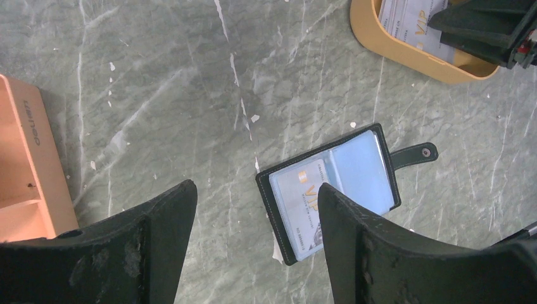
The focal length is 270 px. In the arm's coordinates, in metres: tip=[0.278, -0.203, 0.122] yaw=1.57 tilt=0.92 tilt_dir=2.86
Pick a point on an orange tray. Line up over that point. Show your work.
Orange tray: pixel (30, 158)
Going straight down, the gripper lands at: (219, 169)
Gap right in the picture ≈ -0.130 m
Gap up in the picture ≈ 0.012 m
Picture right, in the arm's axes = (cos(yaw), sin(yaw)) = (cos(1.57), sin(1.57)) = (0.001, 1.000)
Picture up, in the arm's axes = (-sin(yaw), cos(yaw)) = (-1.000, 0.001)
Move = gap right × picture right + gap up × picture up = -0.130 × (0.001, 1.000) + 0.012 × (-1.000, 0.001) = (-0.012, -0.130) m
New position = tip + move = (0.278, -0.203) + (-0.012, -0.130) = (0.266, -0.333) m
Distance to move = √((-0.012)² + (-0.130)²) = 0.131 m
Already lined up (within 0.02 m)? 0.131 ≥ 0.02, so no
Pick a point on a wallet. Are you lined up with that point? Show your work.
Wallet: pixel (353, 164)
Going straight down, the gripper lands at: (219, 169)
Gap right in the picture ≈ 0.140 m
Gap up in the picture ≈ 0.005 m
Picture right, in the arm's axes = (cos(yaw), sin(yaw)) = (cos(1.57), sin(1.57)) = (0.001, 1.000)
Picture up, in the arm's axes = (-sin(yaw), cos(yaw)) = (-1.000, 0.001)
Move = gap right × picture right + gap up × picture up = 0.140 × (0.001, 1.000) + 0.005 × (-1.000, 0.001) = (-0.005, 0.140) m
New position = tip + move = (0.278, -0.203) + (-0.005, 0.140) = (0.273, -0.063) m
Distance to move = √((-0.005)² + 0.140²) = 0.140 m
Lined up (within 0.02 m)? 0.140 ≥ 0.02, so no
